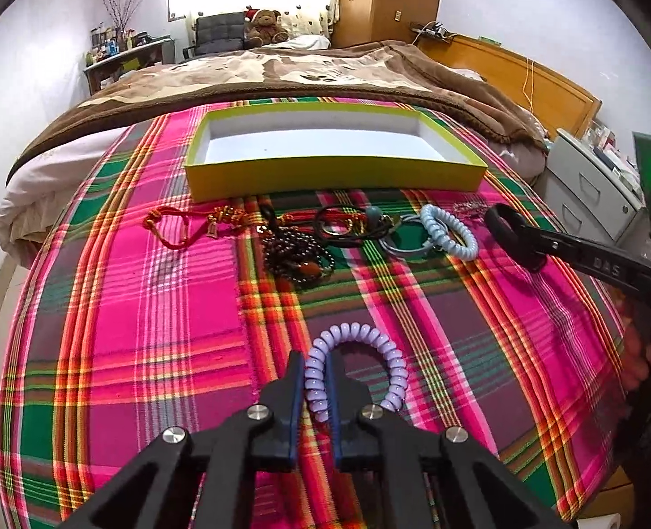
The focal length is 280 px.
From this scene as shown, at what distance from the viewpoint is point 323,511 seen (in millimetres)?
79

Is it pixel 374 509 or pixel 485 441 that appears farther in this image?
pixel 485 441

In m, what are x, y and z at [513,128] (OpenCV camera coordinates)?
(0.593, -0.440, 0.640)

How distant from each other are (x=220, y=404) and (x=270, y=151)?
23.1 cm

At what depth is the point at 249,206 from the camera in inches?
7.80

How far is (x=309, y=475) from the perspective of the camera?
3.56 inches

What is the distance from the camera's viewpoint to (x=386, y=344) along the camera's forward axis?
131 millimetres

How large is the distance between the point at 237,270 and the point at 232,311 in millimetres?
28

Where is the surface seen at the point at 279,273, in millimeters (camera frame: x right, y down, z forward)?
(-27, 5, 157)

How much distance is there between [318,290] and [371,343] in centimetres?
4.3

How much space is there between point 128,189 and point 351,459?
0.275 meters

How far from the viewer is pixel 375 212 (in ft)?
0.625

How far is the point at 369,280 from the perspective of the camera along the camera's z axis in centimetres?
16.4

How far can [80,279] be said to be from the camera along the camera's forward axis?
0.450 ft

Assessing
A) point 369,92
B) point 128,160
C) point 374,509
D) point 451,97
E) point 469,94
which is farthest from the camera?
point 469,94

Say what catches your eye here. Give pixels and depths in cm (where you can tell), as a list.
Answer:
- empty yellow box (336,178): 21.2 cm
- lilac coil bracelet (353,364)
- plaid cloth (139,320): 12.8 cm

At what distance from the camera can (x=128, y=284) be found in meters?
0.142

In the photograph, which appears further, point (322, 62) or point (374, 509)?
point (322, 62)
